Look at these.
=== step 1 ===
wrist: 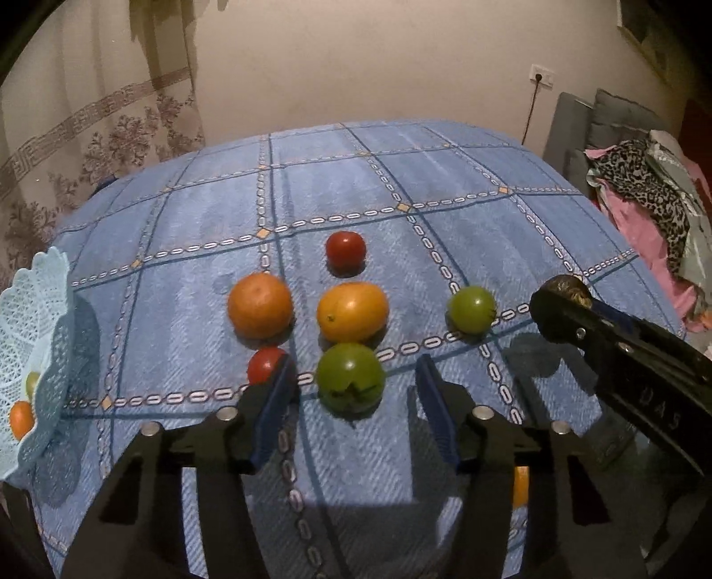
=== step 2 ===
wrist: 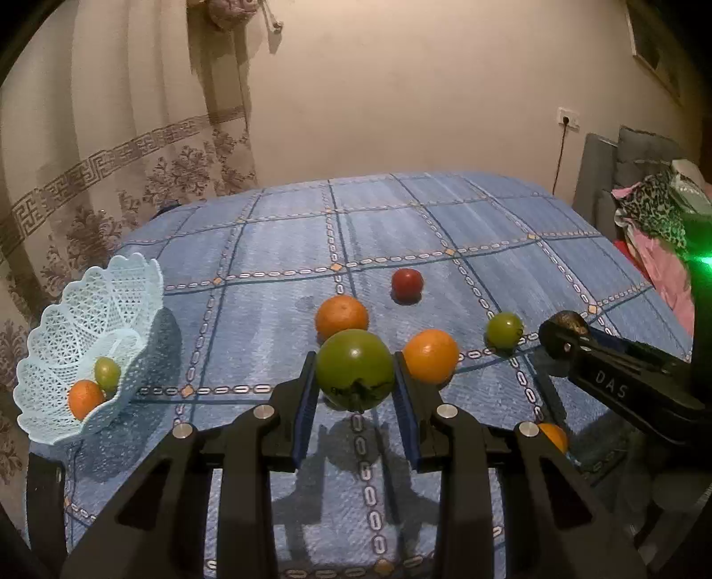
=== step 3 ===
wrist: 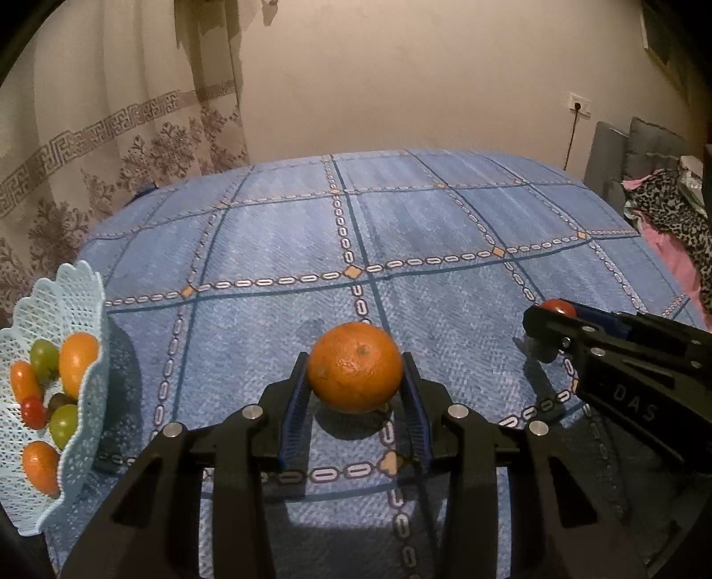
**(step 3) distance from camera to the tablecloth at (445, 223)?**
9.4 in

